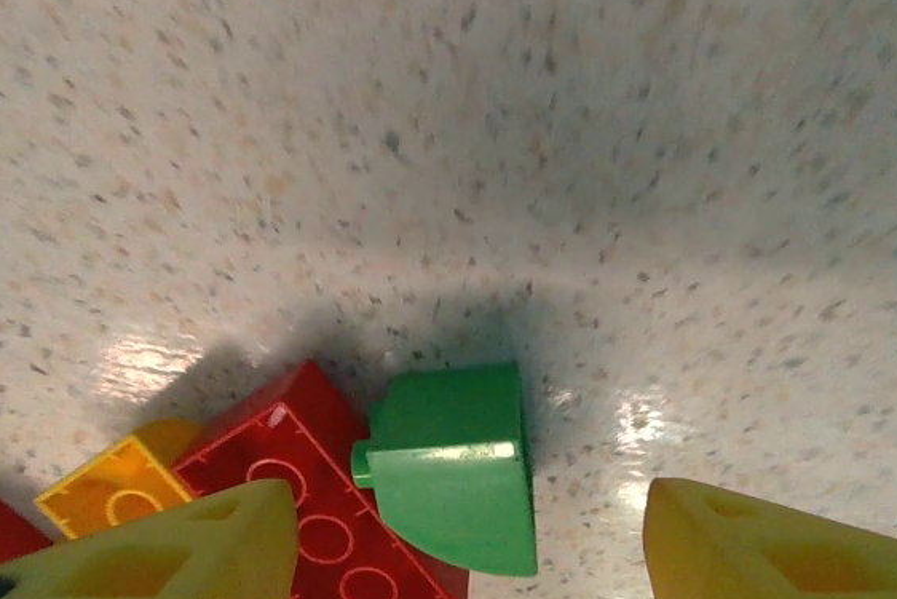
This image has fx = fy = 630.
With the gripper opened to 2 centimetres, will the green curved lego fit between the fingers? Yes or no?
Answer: no
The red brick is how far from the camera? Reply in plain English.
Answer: Close to 13.4 centimetres.
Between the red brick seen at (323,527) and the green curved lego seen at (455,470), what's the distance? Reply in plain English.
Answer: The distance is about 3.8 centimetres.
